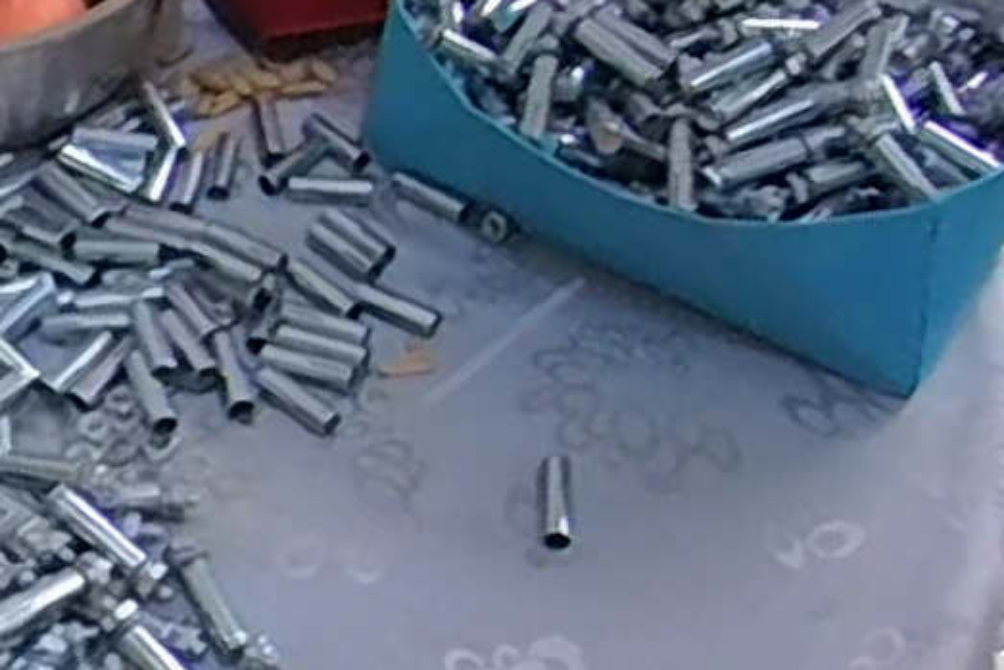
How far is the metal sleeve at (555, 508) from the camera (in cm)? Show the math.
Edges: (554, 454), (557, 551)
Real span ≈ 3.8 cm
Span in pixels = √((557 - 554)² + (551 - 454)²) = 97 px
Focal length ≈ 1540 px
Depth = focal length × real span / span in pixels = 1540 × 3.8 / 97 = 60.3 cm
